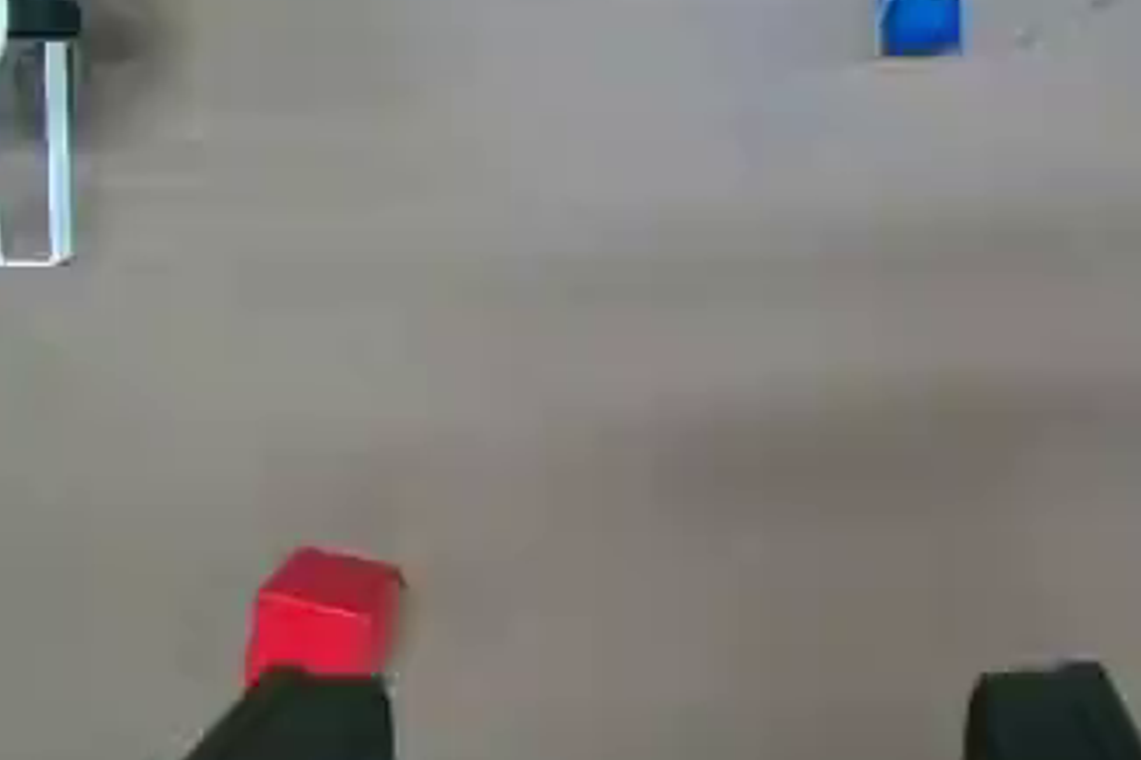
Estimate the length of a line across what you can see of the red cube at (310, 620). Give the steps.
Actual size ≈ 5.8 cm
Edges: (253, 612), (392, 632)
Size in pixels = √((392 - 253)² + (632 - 612)²) = 140 px
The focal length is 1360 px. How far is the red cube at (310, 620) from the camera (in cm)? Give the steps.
Depth = focal length · actual size / size in pixels = 1360 · 5.8 / 140 = 56.3 cm
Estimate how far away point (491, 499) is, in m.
0.61
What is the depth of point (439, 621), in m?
0.62
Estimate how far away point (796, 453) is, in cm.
60.6
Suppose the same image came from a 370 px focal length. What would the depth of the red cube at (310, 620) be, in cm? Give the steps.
Depth = focal length · actual size / size in pixels = 370 · 5.8 / 140 = 15.3 cm
